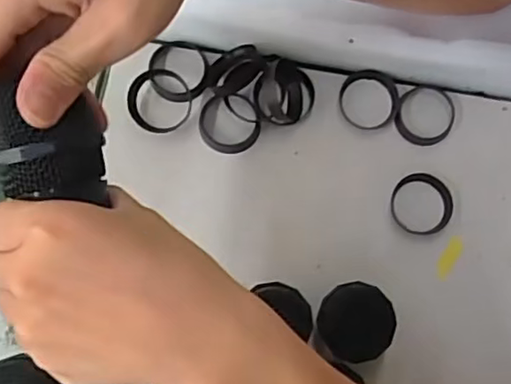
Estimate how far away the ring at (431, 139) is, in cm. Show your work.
Edges: (394, 117), (455, 117)
True size ~ 4.5 cm
Apparent size = 455 - 394 = 61 px
Focal length ~ 590 px
Distance from the camera = focal length * true size / apparent size = 590 * 4.5 / 61 = 43.5 cm
